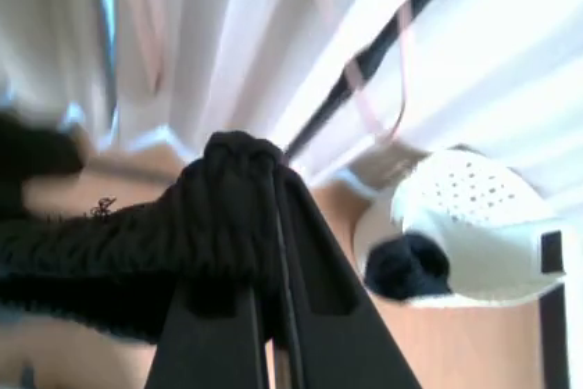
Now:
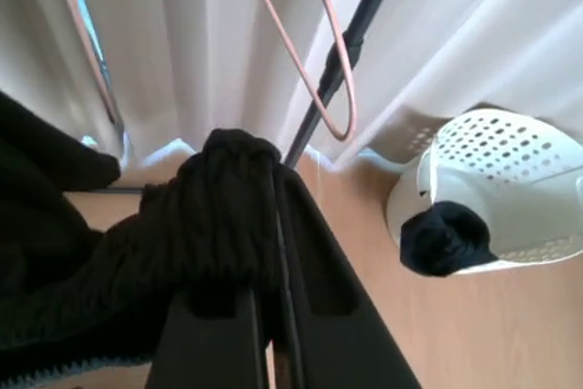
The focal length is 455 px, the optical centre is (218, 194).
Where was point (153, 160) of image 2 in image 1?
[137, 146]
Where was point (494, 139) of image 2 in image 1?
[465, 182]
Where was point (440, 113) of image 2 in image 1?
[421, 147]
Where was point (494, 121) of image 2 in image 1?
[468, 165]
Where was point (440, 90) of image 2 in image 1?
[425, 126]
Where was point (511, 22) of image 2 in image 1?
[505, 74]
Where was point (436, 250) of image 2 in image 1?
[399, 277]
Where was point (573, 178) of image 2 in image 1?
[530, 231]
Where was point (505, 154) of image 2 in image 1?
[472, 199]
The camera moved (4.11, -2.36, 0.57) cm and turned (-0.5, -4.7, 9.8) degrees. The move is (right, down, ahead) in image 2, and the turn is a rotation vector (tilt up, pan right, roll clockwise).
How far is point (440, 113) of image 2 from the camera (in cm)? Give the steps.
Match in image 1: (421, 147)
Lens distortion: small
Without the rotation = (421, 147) rotated by (0.5, 4.7, -9.8) degrees = (456, 102)
Shift in x = 456 - 440 = 16 px
Pixels from centre = 456 - 218 = 238 px
Depth = (focal length × move right - pixels from centre × move ahead) / shift = (455 × 4.11 - 238 × 0.57) / 16 = (1870.05 - 135.66) / 16 = 1734.39 / 16 = 108.4 cm
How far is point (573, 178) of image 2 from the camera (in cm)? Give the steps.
Match in image 1: (530, 231)
Lens distortion: too large to triangulate
Depth by eye ≈ 108.1 cm
